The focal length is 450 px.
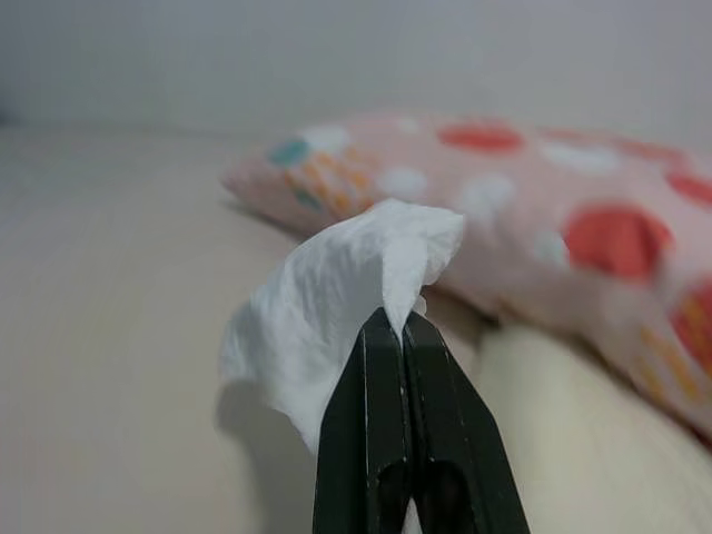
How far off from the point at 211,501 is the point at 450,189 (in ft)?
0.857

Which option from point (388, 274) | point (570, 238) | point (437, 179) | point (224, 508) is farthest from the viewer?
point (437, 179)

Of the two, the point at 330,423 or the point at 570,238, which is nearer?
the point at 330,423

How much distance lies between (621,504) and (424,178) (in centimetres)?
24.9

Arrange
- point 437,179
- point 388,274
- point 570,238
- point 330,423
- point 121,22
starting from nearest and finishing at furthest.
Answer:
1. point 330,423
2. point 388,274
3. point 570,238
4. point 437,179
5. point 121,22

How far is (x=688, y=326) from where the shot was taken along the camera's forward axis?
0.250m

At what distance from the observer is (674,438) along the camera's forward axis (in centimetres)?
26.2

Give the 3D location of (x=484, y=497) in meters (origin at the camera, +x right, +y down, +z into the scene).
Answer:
(0.018, 0.033, 0.063)

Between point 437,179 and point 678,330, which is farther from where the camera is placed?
point 437,179

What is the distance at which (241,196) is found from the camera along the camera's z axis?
0.501 m

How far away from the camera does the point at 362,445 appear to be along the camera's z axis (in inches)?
2.71

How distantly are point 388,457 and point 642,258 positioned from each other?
0.858 feet

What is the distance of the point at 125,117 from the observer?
3.108 feet

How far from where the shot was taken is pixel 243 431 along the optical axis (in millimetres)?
277

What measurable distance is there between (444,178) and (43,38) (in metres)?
0.947

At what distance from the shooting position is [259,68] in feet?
2.845

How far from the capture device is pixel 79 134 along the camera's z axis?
88.4cm

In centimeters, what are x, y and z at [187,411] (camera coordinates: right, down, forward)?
(-10.7, 9.5, 28.7)

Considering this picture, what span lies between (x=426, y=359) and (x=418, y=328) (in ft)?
0.037

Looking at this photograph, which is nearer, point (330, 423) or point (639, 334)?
point (330, 423)

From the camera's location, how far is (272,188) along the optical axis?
1.504 feet

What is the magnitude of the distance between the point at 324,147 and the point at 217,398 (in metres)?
0.254

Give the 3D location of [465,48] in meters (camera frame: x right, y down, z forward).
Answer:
(0.196, -0.379, 0.808)
